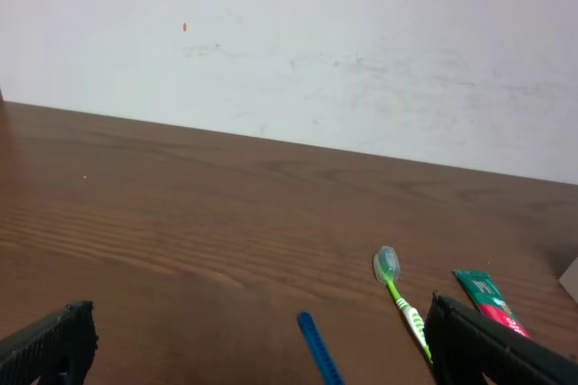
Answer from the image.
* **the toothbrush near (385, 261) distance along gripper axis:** 208 millimetres
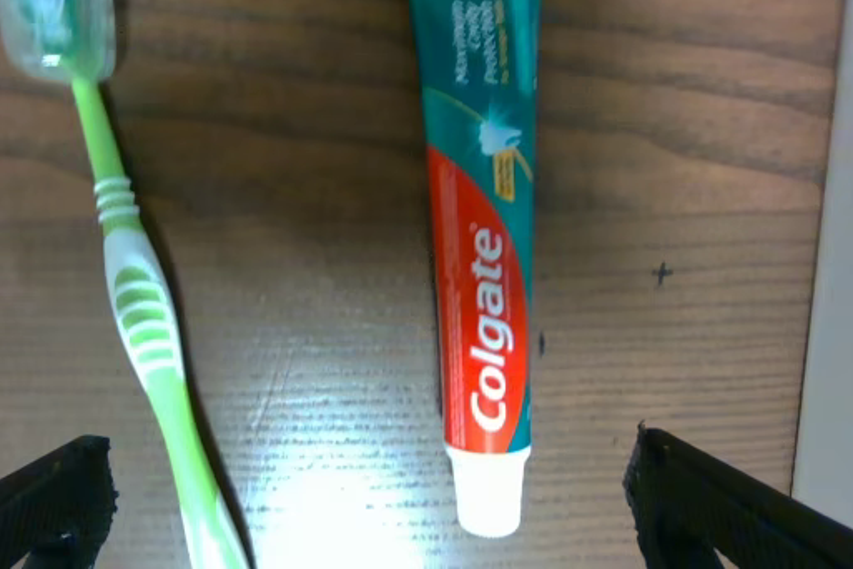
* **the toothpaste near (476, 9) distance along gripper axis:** 65 millimetres
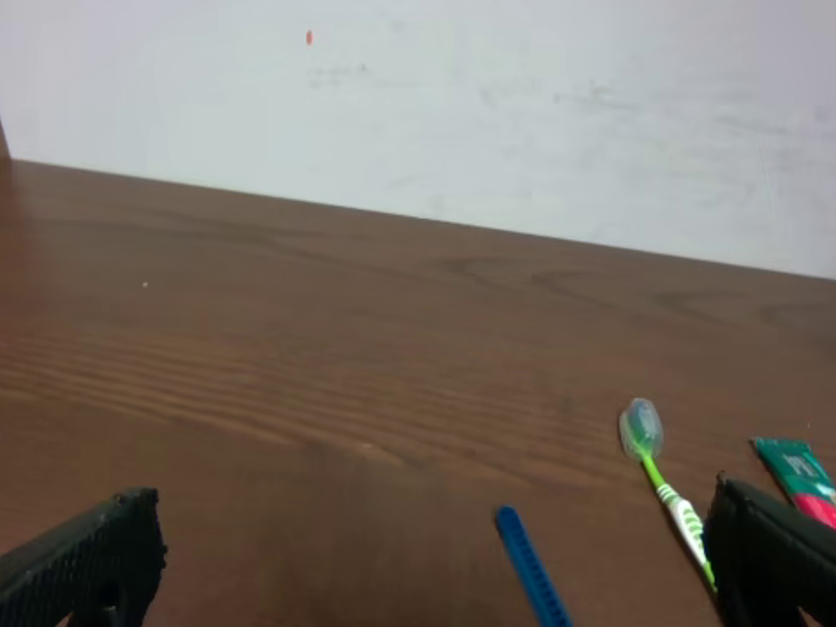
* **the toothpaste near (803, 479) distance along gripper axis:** 178 millimetres
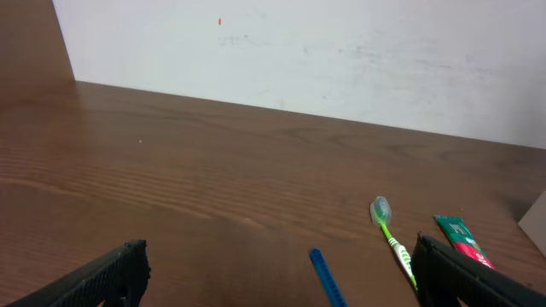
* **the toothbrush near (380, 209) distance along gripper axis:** 206 millimetres
